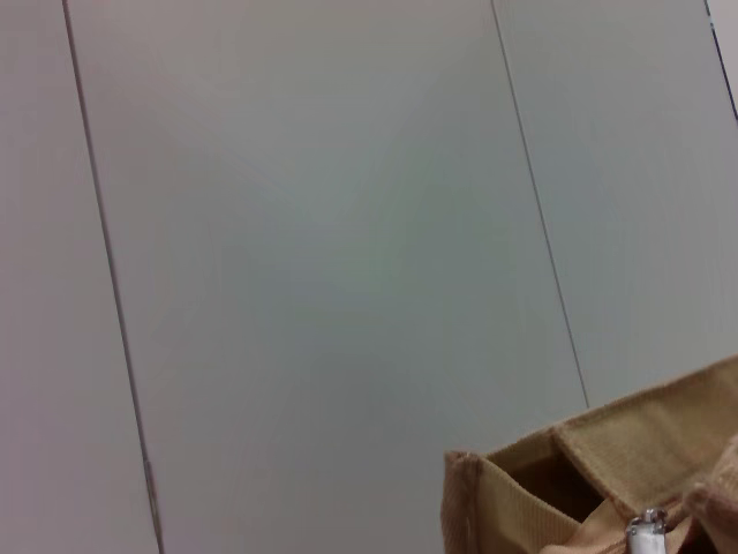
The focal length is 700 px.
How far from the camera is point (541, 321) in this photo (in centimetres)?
60.0

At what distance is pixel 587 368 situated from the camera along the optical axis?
617 mm

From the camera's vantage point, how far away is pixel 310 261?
1.651ft

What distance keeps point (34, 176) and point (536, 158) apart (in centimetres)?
40.9

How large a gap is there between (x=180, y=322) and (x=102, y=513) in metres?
0.120

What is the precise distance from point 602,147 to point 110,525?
1.739 feet

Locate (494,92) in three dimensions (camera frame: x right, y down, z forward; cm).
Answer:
(11.6, -16.3, 61.6)

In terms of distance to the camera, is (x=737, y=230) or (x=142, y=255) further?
(x=737, y=230)

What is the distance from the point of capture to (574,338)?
0.612 metres

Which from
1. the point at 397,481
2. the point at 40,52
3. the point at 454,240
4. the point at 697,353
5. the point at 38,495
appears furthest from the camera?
the point at 697,353

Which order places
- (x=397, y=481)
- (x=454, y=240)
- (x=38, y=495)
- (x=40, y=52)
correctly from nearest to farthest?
1. (x=38, y=495)
2. (x=40, y=52)
3. (x=397, y=481)
4. (x=454, y=240)

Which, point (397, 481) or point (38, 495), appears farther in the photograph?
point (397, 481)

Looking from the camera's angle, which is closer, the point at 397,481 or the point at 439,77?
the point at 397,481

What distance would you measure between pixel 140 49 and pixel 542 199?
1.155 ft

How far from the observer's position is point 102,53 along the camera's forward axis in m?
0.459

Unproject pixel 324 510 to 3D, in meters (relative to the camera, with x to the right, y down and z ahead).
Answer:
(-0.025, 0.155, 0.474)

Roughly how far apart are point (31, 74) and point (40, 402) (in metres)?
0.200

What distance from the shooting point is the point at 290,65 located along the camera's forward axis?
1.714 ft

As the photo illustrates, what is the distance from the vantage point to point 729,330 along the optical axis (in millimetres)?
722

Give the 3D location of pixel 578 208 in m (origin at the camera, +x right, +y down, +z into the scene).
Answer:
(0.198, -0.065, 0.643)

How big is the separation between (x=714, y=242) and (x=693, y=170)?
0.256 feet

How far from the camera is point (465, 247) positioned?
57.4 cm

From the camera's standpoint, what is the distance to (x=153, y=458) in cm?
42.7
